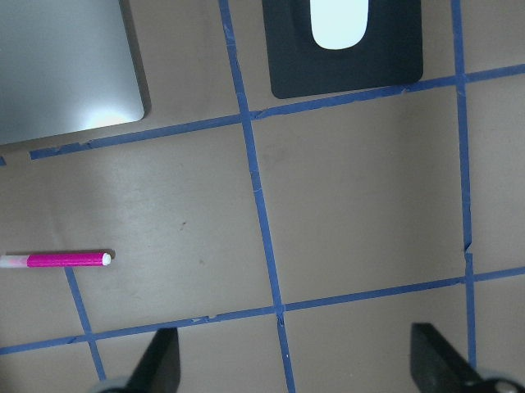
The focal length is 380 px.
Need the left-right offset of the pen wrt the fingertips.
25.8 cm left
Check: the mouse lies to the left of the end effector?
no
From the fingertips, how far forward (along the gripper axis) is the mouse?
24.9 cm
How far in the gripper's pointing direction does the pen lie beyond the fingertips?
28.8 cm
